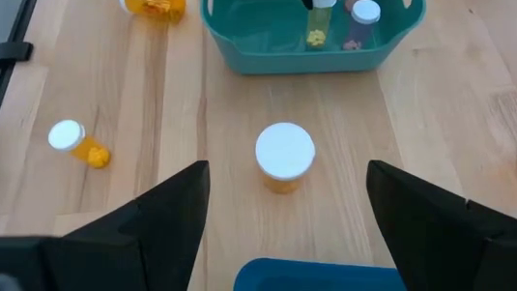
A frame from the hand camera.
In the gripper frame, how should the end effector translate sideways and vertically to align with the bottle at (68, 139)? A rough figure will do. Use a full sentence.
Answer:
The gripper should go 166 mm to the left and 50 mm down.
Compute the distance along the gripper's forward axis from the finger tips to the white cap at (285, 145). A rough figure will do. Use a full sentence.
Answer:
Counting only the direction the gripper points, the white cap at (285, 145) is ahead of the jaw tips by 120 mm.
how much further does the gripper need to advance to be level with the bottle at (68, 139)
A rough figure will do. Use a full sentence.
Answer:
The forward offset of the bottle at (68, 139) from the gripper's fingertips along the gripper's pointing direction is 135 mm.
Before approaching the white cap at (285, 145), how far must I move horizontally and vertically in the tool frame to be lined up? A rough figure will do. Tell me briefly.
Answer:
You'd move 11 mm to the right and 47 mm down.
